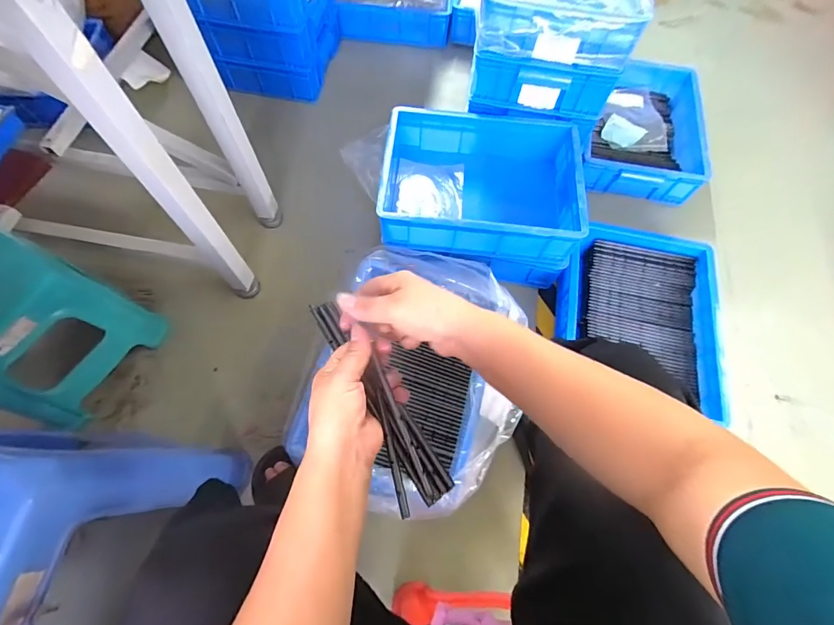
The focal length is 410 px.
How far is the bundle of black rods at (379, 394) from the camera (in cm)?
39.0
